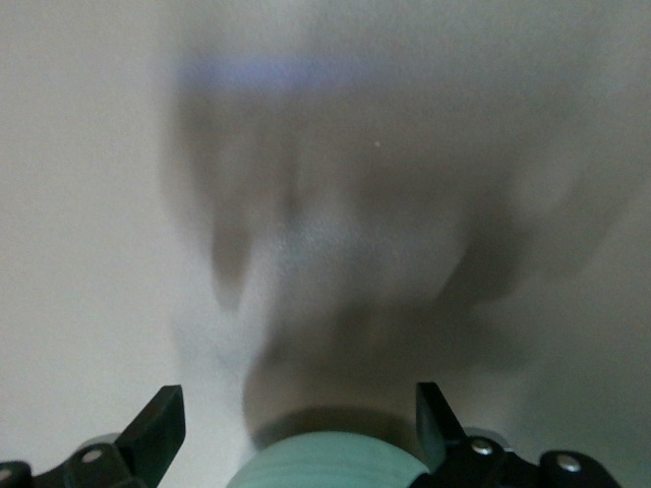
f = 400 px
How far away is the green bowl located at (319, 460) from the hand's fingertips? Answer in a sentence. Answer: The distance from the fingertips to the green bowl located at (319, 460) is 33 millimetres.
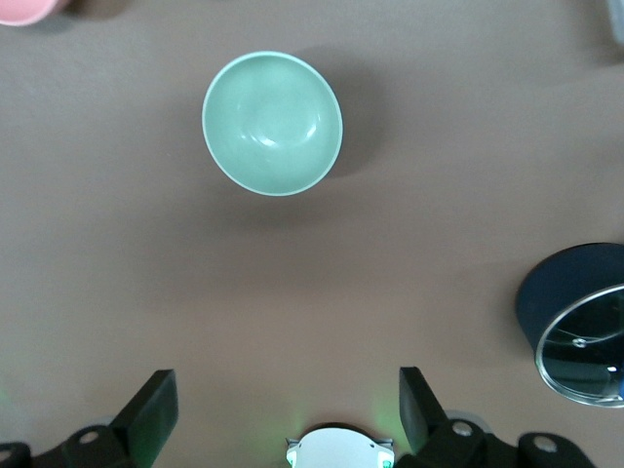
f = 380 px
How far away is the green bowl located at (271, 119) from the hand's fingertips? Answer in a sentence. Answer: The distance from the fingertips to the green bowl located at (271, 119) is 304 millimetres.
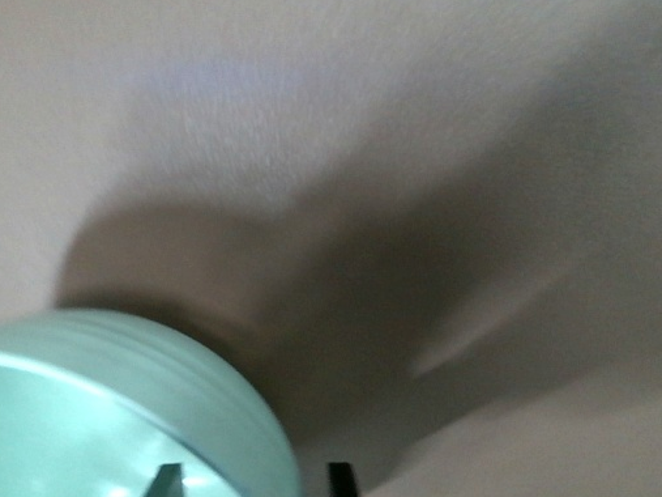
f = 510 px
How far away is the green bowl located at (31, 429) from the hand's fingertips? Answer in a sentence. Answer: The distance from the fingertips to the green bowl located at (31, 429) is 85 millimetres.
